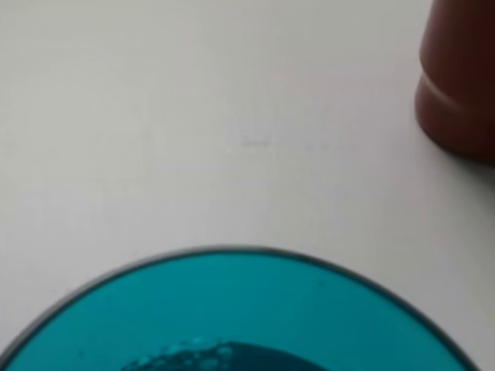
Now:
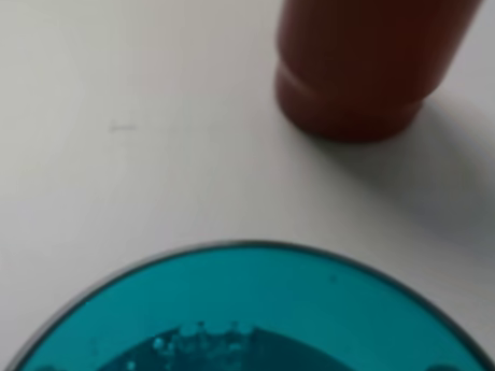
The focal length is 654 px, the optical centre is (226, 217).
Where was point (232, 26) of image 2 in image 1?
[368, 48]
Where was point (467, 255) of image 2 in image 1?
out of view
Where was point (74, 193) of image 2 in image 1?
[203, 206]
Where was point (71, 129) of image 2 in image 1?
[201, 144]
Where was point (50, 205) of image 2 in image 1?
[178, 217]
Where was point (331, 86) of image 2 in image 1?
[488, 99]
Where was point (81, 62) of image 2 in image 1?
[212, 81]
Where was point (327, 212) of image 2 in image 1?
[479, 238]
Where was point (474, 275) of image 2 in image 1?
out of view
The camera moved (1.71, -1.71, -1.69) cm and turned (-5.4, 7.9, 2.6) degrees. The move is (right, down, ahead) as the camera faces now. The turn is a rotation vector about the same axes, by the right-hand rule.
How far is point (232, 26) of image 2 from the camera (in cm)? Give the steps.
In image 1: (368, 48)
Lens distortion: small
With the camera's turn undone = (368, 48) rotated by (5.4, -7.9, -2.6) degrees = (269, -20)
Shift in y = -20 - 26 = -46 px
Pixels from centre = -20 - 217 = -237 px
Depth = (focal length × move down - pixels from centre × move ahead) / shift = (654 × (-1.71) - (-237) × (-1.69)) / (-46) = (-1118.34 - 400.53) / (-46) = -1518.87 / (-46) = 33.0 cm
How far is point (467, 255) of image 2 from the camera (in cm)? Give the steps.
In image 1: out of view, so can't triangulate
Depth ≈ 26.5 cm
